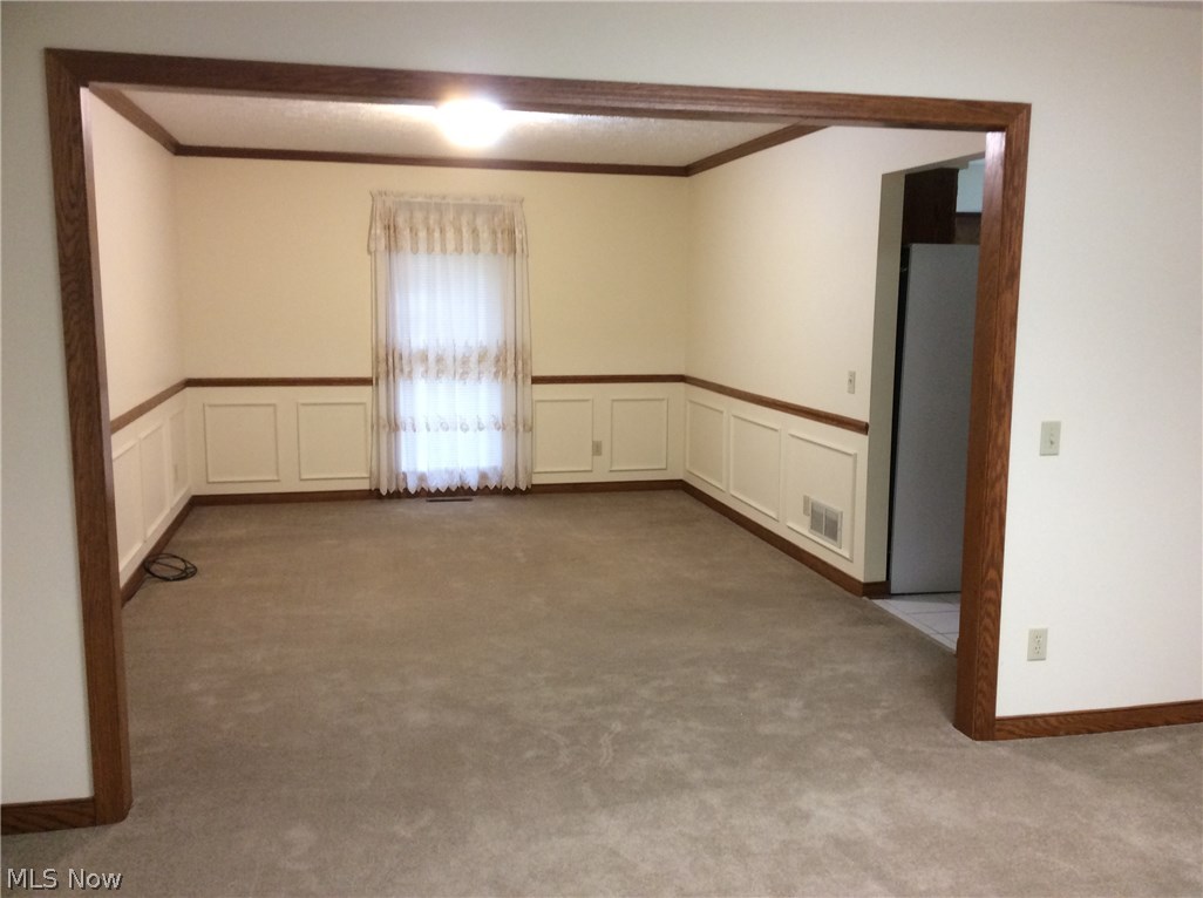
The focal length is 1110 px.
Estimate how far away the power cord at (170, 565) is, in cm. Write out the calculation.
Edges: (141, 567), (197, 567)
Physical size ~ 29.8 cm
Size in pixels = 197 - 141 = 56 px
Distance from the camera = focal length * physical size / size in pixels = 1110 * 29.8 / 56 = 590.7 cm
